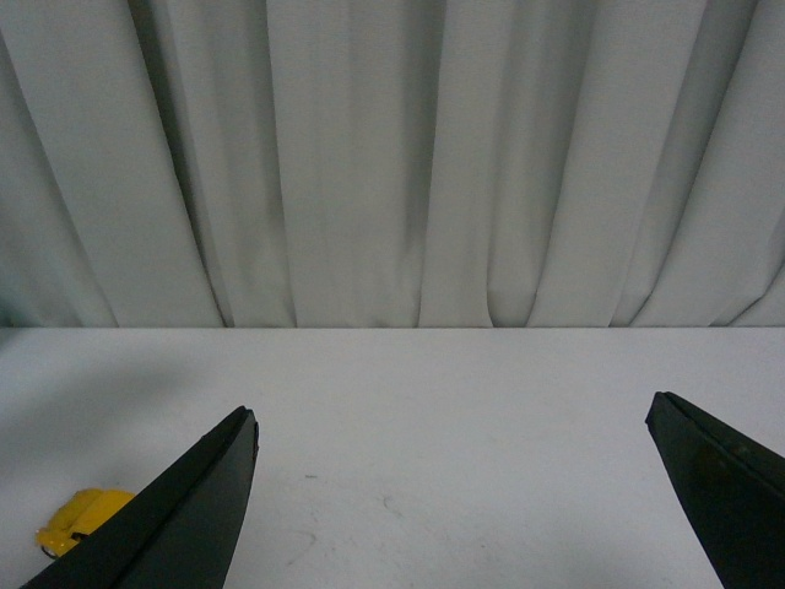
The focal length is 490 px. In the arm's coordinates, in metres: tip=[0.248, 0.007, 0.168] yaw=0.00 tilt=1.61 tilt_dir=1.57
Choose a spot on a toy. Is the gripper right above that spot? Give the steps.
Toy: pixel (75, 519)
Going straight down, the gripper lands: below the picture
Error right in the picture ≈ -0.238 m
Error up in the picture ≈ 0.155 m
Picture right, in the arm's axes = (cos(yaw), sin(yaw)) = (cos(0.00), sin(0.00)) = (1.000, 0.000)
Picture up, in the arm's axes = (-sin(yaw), cos(yaw)) = (0.000, 1.000)
Move = error right × picture right + error up × picture up = -0.238 × (1.000, 0.000) + 0.155 × (0.000, 1.000) = (-0.238, 0.155) m
Target = tip + move = (0.248, 0.007) + (-0.238, 0.155) = (0.010, 0.162) m
Distance to move = √((-0.238)² + 0.155²) = 0.284 m
Lined up (within 0.02 m)? 0.284 ≥ 0.02, so no
